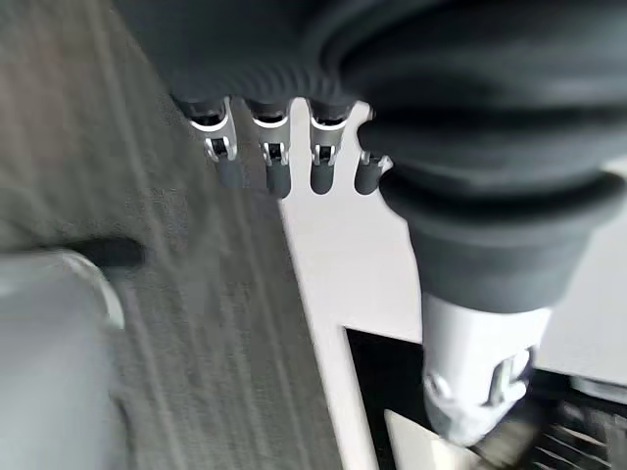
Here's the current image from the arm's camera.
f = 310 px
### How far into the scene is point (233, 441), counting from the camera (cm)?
59.2 cm

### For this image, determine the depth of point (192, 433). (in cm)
55.3 cm

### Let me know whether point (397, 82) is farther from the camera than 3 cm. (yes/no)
yes

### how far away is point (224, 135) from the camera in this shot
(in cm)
13.1 cm

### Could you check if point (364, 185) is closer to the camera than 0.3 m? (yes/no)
yes

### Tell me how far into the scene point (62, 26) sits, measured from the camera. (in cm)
47.0 cm

